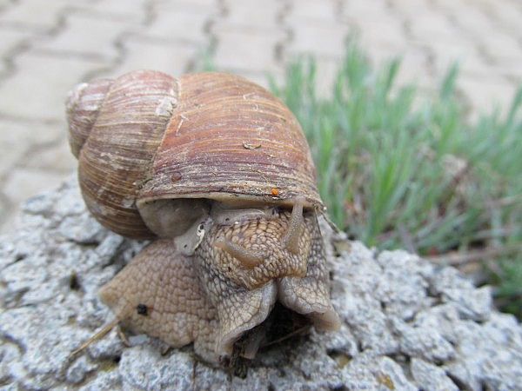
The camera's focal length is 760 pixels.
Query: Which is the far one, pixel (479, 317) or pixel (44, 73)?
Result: Pixel (44, 73).
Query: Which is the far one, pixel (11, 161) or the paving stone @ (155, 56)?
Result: The paving stone @ (155, 56).
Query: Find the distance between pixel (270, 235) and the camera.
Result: Approx. 57.6 centimetres.
